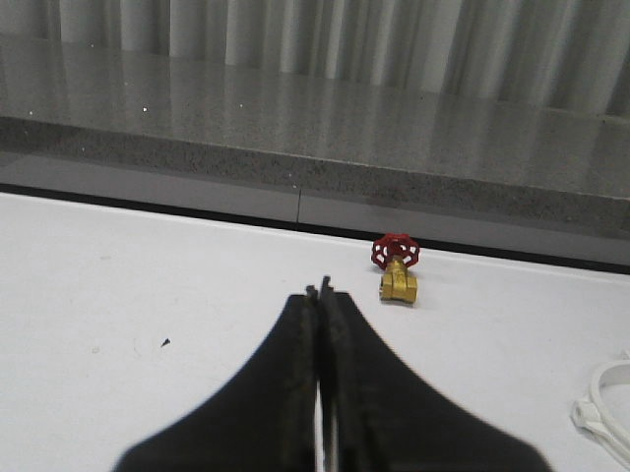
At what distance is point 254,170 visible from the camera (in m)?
0.575

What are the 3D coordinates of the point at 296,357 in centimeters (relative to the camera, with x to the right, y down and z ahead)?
(-0.4, 2.7, 9.1)

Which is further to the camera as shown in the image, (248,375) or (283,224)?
(283,224)

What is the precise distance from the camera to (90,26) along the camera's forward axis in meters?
1.156

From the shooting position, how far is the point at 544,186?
564 millimetres

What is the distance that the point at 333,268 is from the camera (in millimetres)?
529

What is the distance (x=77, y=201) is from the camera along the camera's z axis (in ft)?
2.025

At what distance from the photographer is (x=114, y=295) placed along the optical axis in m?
0.443

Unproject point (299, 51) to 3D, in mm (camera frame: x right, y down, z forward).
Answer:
(-38, -381, 1134)

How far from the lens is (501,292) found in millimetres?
524

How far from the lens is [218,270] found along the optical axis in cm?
50.1

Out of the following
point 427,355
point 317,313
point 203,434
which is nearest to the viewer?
point 203,434

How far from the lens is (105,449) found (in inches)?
11.78

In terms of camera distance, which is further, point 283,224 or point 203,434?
point 283,224

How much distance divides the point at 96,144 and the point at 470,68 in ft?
2.885

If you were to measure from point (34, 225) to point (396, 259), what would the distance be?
40.3cm

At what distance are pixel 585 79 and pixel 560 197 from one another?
73.0 centimetres

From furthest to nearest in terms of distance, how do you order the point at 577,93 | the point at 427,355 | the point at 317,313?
the point at 577,93, the point at 427,355, the point at 317,313

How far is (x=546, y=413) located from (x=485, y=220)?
26.4cm

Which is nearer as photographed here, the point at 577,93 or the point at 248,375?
the point at 248,375

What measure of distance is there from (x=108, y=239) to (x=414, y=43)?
85.6 centimetres

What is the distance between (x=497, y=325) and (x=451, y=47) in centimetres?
79.8

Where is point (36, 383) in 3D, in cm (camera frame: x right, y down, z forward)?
(-19.5, 11.8, 34.0)
